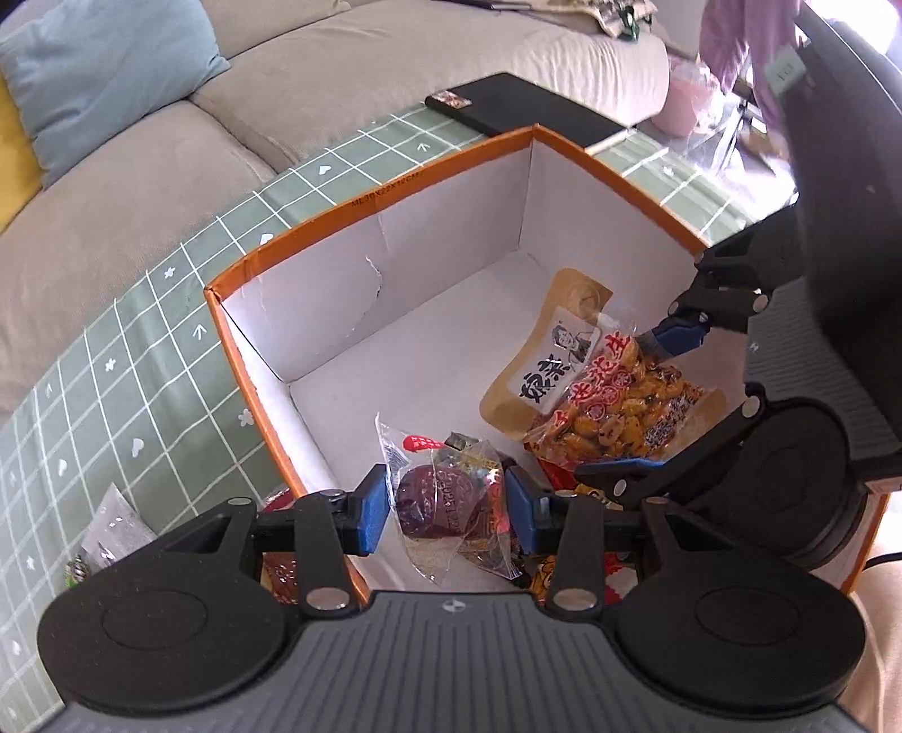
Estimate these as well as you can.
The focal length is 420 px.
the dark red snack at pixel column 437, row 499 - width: 2.7 cm
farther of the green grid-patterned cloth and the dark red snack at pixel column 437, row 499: the green grid-patterned cloth
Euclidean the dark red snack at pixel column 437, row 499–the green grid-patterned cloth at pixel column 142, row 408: 27.6 cm
